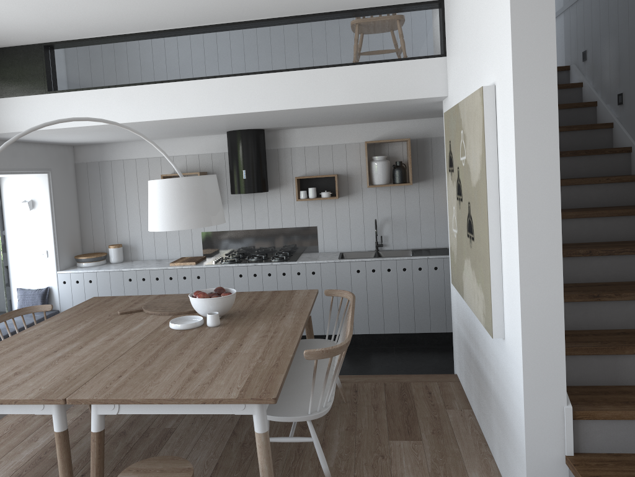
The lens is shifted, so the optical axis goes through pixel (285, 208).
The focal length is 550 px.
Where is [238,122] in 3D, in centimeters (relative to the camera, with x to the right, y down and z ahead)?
(-43, -78, 494)

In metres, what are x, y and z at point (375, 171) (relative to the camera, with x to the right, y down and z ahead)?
(0.94, -0.39, 5.76)

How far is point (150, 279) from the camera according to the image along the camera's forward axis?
5.88 meters

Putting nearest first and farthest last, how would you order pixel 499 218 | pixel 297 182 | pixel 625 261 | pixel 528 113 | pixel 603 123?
pixel 528 113
pixel 499 218
pixel 625 261
pixel 603 123
pixel 297 182

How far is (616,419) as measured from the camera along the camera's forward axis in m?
2.34

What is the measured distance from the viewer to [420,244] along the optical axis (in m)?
6.00

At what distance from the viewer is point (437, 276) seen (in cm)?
544

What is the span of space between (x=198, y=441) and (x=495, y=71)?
278 centimetres

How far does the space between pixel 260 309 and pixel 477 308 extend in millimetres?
1436

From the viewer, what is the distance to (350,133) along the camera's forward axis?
6.03 metres

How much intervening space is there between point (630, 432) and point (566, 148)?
2.33m

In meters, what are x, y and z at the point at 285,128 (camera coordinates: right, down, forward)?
(-0.01, -0.88, 5.97)

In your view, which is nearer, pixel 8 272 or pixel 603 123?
pixel 603 123

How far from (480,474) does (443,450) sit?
0.29 metres

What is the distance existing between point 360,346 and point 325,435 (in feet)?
7.12

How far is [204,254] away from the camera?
20.9 ft

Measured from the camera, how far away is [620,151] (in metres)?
3.78

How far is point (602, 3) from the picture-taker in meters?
4.15

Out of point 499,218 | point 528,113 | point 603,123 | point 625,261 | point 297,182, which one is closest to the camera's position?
point 528,113

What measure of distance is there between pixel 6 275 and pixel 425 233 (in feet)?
15.2

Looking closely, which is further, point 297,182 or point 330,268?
point 297,182

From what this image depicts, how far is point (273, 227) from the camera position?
6.22 metres

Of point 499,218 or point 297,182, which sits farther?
point 297,182
